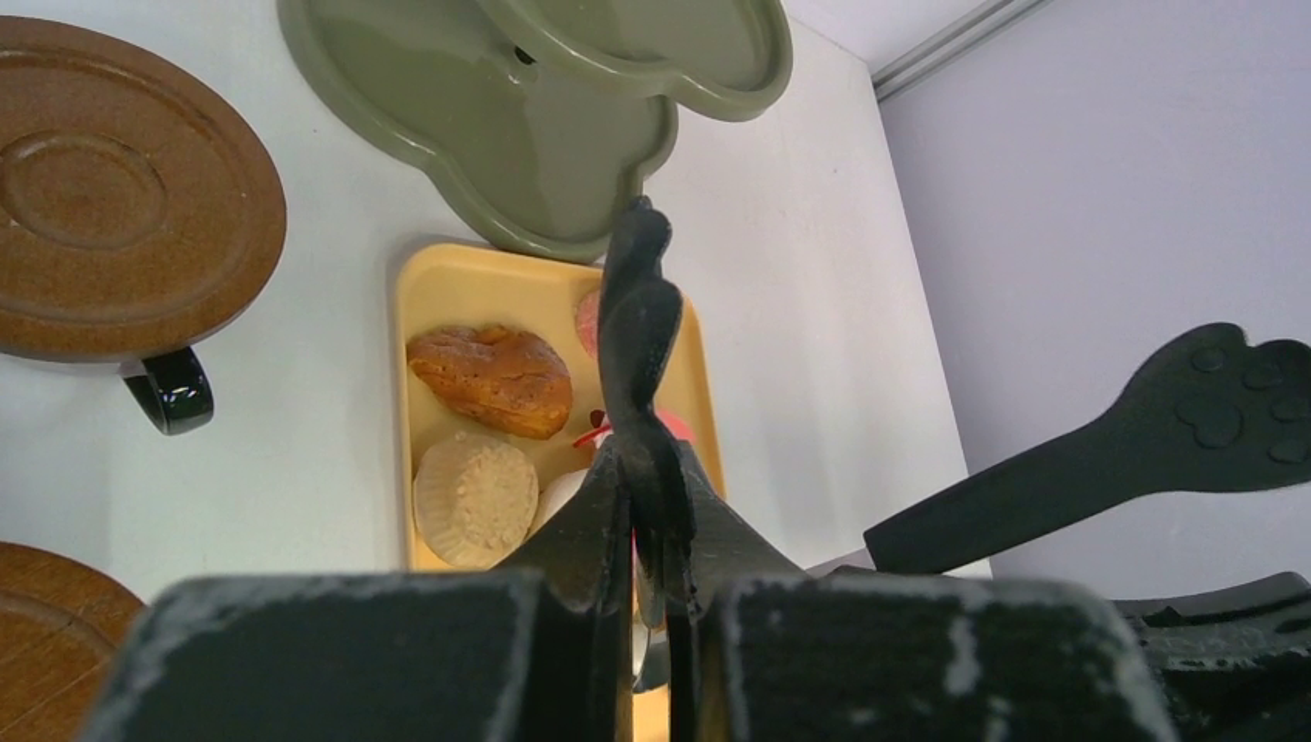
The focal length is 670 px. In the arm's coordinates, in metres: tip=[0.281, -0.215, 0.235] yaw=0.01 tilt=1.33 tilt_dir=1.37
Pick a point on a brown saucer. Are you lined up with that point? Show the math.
Brown saucer: at (143, 207)
Spot straight below the gripper: (341, 546)
Gap right in the image: about -0.103 m
Gap up in the image: about 0.090 m
Image right, in the arm's axes = (cos(yaw), sin(yaw)) = (cos(0.01), sin(0.01)) = (1.000, 0.010)
Image up, in the arm's axes = (-sin(yaw), cos(yaw)) = (-0.010, 1.000)
Move = gap right * image right + gap up * image up = -0.103 * (1.000, 0.010) + 0.090 * (-0.010, 1.000) = (-0.104, 0.089) m
Goal = tip + move = (0.281, -0.215) + (-0.104, 0.089) = (0.177, -0.126) m
Distance to move = sqrt((-0.104)^2 + 0.089^2) = 0.137 m
Lined up (within 0.02 m)? 0.137 >= 0.02, so no
